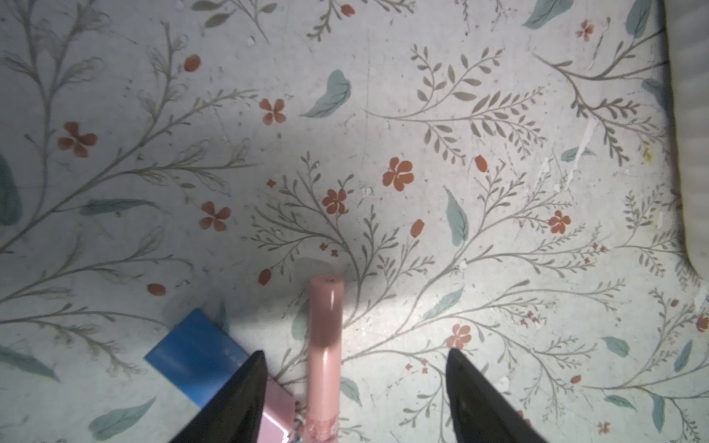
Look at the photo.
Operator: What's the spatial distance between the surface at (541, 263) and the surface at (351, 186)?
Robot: 12.2cm
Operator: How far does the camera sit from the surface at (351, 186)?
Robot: 12.6cm
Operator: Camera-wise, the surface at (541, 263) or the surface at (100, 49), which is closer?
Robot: the surface at (100, 49)
